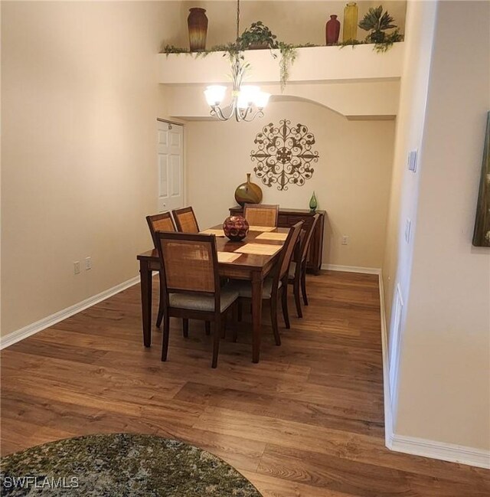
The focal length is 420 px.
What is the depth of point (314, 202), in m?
5.363
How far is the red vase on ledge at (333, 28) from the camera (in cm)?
462.1
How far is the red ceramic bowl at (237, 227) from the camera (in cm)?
356.2
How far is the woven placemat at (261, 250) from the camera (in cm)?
329.5
